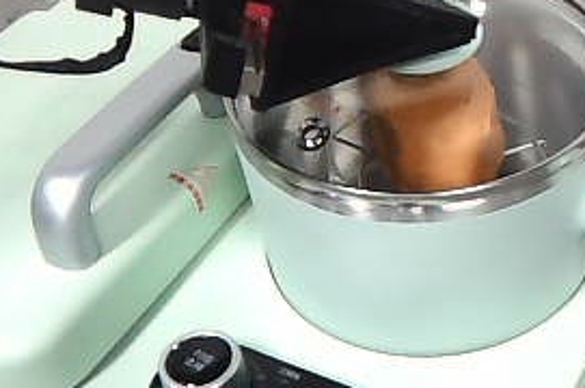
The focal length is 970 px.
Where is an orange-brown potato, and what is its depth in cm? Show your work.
Pixel: (441, 126)
Edges: (372, 138), (500, 114)
Size in the image = sqrt((500 - 372)**2 + (138 - 114)**2) = 130 px
Physical size ~ 5.2 cm
Distance from the camera = focal length * physical size / size in the image = 970 * 5.2 / 130 = 38.8 cm
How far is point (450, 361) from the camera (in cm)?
40.4
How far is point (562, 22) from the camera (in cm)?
40.9
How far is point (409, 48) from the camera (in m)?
0.350
